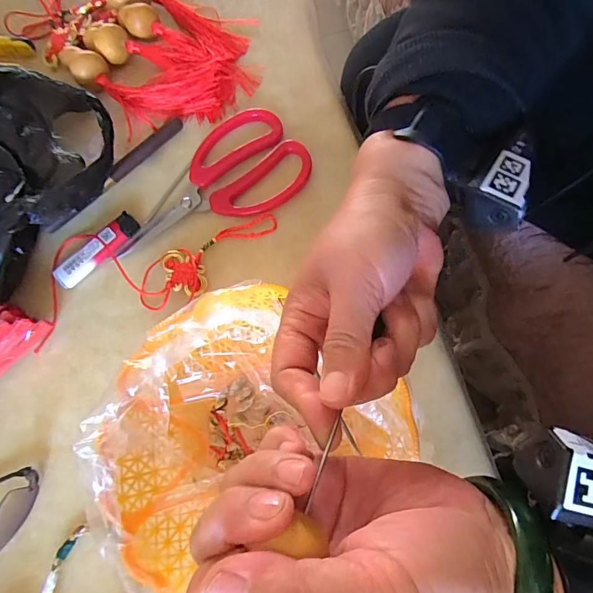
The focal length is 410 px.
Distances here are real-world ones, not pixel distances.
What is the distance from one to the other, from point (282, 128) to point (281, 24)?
13.2 centimetres

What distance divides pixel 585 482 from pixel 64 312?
37.9 centimetres

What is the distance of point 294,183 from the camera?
0.36 meters

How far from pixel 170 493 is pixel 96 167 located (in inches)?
10.54

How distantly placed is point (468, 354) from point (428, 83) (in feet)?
1.58

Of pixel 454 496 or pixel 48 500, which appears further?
pixel 48 500

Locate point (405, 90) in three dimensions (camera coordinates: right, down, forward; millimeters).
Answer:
(67, -125, 236)

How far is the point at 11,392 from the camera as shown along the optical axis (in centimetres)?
35.6

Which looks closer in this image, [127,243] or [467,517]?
[467,517]

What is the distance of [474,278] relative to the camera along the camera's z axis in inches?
24.03

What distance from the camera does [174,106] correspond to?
39.4 cm

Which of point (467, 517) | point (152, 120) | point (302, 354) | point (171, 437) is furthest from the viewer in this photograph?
point (152, 120)

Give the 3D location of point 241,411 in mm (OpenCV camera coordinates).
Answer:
(-41, 88, 326)

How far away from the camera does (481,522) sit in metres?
0.17

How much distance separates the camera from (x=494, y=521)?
0.18 m

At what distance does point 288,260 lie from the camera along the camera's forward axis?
1.161 feet

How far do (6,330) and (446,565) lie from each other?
13.58 inches

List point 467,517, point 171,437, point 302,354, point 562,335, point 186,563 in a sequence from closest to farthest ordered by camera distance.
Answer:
point 467,517 < point 302,354 < point 186,563 < point 171,437 < point 562,335

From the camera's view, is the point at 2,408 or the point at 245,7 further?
the point at 245,7

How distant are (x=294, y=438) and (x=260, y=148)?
282 millimetres

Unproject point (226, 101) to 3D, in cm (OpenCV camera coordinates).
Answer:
(-6.7, -19.1, 39.4)

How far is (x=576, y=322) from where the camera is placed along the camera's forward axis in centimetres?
44.1

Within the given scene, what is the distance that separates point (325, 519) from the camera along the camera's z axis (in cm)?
18.2
